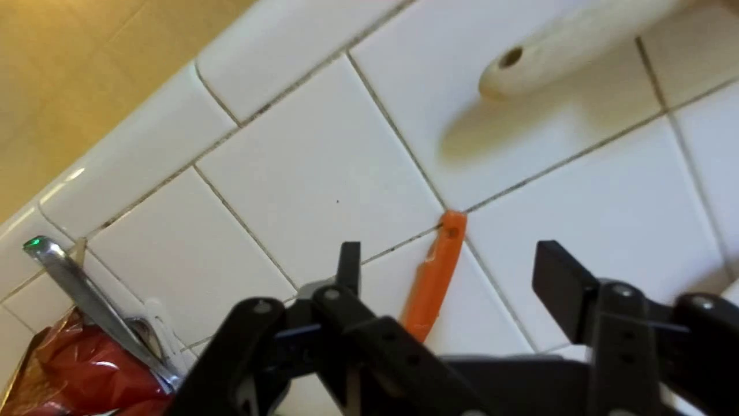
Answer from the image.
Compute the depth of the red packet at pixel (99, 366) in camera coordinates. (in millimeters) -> 303 mm
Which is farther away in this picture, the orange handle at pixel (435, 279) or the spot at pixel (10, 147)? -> the spot at pixel (10, 147)
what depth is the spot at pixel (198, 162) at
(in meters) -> 0.245 m
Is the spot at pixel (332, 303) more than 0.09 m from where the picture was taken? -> yes
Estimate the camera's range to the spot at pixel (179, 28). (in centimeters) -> 126.5 cm
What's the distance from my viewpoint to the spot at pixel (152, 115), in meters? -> 0.236 m
